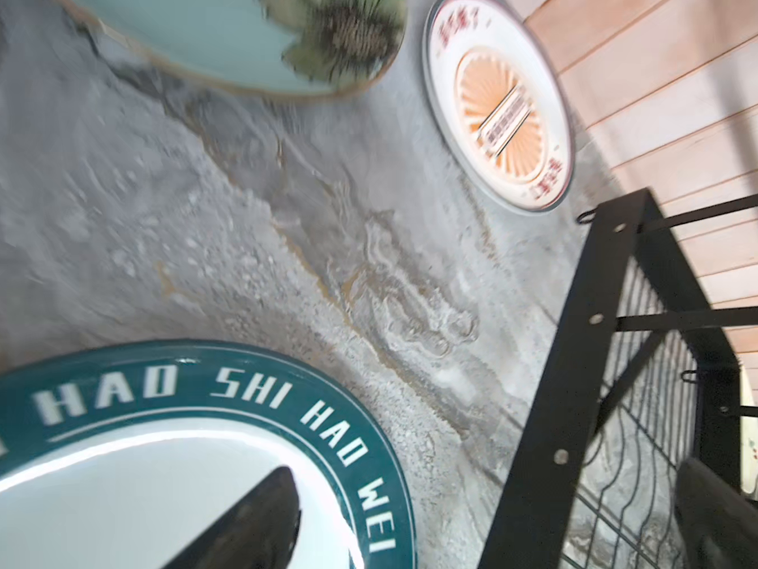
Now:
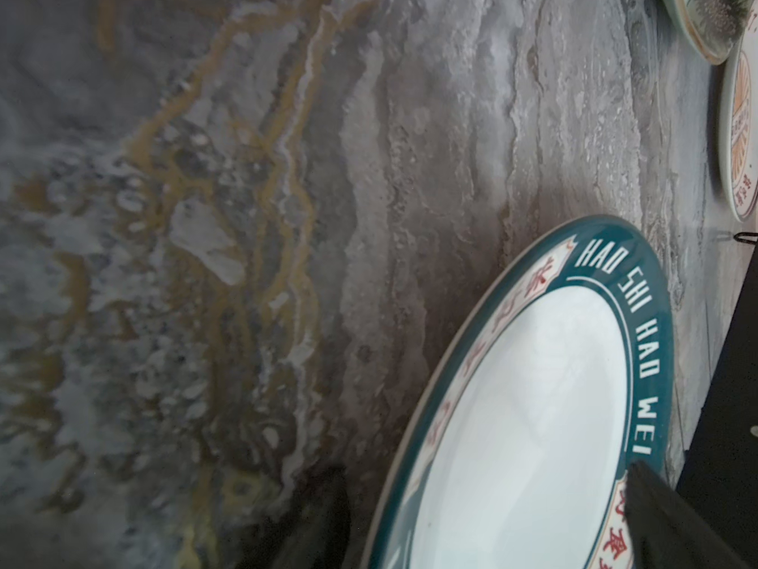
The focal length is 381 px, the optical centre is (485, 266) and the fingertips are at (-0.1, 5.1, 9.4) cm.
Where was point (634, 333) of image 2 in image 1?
[301, 426]
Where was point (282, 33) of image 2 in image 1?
out of view
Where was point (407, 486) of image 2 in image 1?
out of view
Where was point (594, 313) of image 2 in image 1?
[208, 438]
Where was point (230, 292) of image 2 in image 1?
out of view
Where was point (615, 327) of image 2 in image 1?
[264, 435]
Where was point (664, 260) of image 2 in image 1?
[407, 304]
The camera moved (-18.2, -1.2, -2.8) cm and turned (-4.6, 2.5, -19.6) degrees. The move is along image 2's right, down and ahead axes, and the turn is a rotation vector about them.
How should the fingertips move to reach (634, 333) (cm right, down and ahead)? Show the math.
Match in image 1: (301, 426)
Lens distortion: small
Without the rotation = (301, 426) rotated by (4.6, -2.5, 19.6) degrees = (247, 322)
Parallax in x = 247 - 634 = -387 px
Pixels from centre = 247 - 485 = -238 px
Depth = (focal length * move right - pixels from centre * move ahead) / parallax = (381 * (-18.2) - (-238) * (-2.8)) / (-387) = (-6934.2 - 666.4) / (-387) = -7600.6 / (-387) = 19.6 cm
Right of the camera: about 7.7 cm
Down from the camera: about 3.2 cm
From the fingertips = (right, down, depth) - fingertips = (7.7, 3.2, 19.6) - (-0.1, 5.1, 9.4) = (7.8, -1.9, 10.2) cm
Between the fingers? no
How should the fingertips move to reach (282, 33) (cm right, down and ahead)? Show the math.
Match in image 1: out of view, so can't triangulate
Depth: about 7.7 cm
Right of the camera: about -4.1 cm
Down from the camera: about -4.4 cm
From the fingertips = (right, down, depth) - fingertips = (-4.1, -4.4, 7.7) - (-0.1, 5.1, 9.4) = (-4.0, -9.5, -1.7) cm
Between the fingers? no
